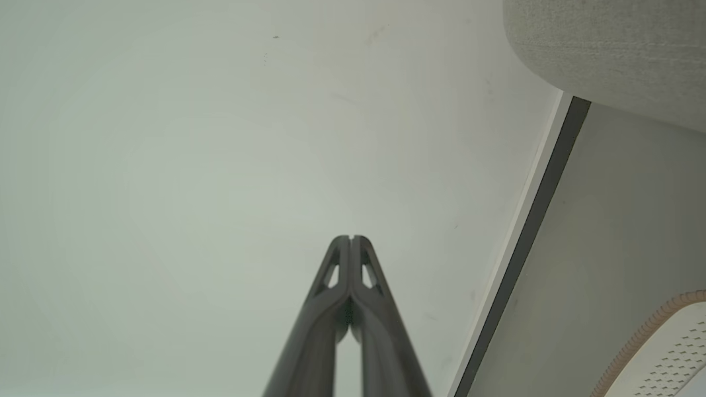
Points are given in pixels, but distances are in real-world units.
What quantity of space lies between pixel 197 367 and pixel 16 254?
50.9 centimetres

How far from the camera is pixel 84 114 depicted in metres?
0.576

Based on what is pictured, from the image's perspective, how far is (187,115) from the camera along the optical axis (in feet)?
1.948

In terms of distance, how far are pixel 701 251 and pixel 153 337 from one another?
111.8cm

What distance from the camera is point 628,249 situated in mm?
515

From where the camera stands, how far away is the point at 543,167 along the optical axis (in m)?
0.659

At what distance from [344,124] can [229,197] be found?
27.8 cm

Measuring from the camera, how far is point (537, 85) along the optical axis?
1.983 feet

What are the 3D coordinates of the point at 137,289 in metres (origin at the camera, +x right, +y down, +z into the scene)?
(-0.513, 0.215, 0.744)

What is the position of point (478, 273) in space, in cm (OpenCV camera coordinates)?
(30.8, 18.5, 78.5)

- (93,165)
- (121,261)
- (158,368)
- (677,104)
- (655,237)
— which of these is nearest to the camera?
(677,104)

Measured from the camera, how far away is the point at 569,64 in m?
0.270

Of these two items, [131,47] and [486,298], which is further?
[486,298]

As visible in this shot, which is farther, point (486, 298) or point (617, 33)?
point (486, 298)

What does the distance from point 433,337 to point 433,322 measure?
0.058 meters

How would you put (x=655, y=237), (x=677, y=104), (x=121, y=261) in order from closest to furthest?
(x=677, y=104), (x=655, y=237), (x=121, y=261)

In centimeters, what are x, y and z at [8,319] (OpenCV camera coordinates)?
(-84.7, 29.5, 72.9)

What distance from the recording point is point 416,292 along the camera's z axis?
80.1 cm

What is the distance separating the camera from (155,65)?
556 mm

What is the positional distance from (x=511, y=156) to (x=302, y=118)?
0.423 metres

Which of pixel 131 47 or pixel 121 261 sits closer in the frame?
pixel 131 47

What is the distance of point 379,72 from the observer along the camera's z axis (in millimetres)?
583

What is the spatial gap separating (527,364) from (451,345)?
0.211 metres
